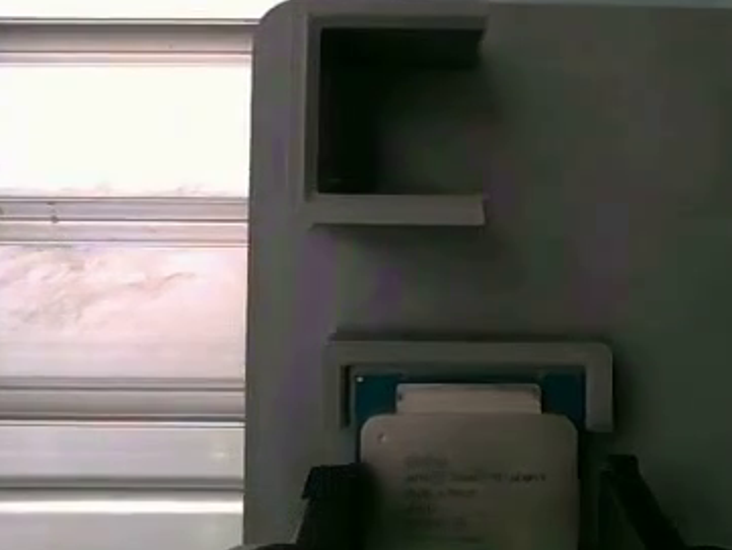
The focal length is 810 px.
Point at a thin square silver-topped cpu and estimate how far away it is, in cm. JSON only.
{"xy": [471, 536], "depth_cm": 15.6}
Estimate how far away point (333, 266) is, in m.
0.172
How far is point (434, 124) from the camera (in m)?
0.173
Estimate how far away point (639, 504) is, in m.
0.134
